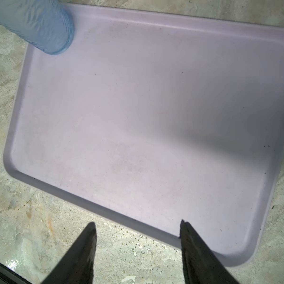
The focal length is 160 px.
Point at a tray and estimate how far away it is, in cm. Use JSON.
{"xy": [149, 110], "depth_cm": 22.2}
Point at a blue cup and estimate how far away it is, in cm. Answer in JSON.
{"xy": [36, 22], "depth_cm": 19.1}
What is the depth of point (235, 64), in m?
0.20
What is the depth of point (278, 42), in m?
0.19
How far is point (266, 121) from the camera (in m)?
0.19
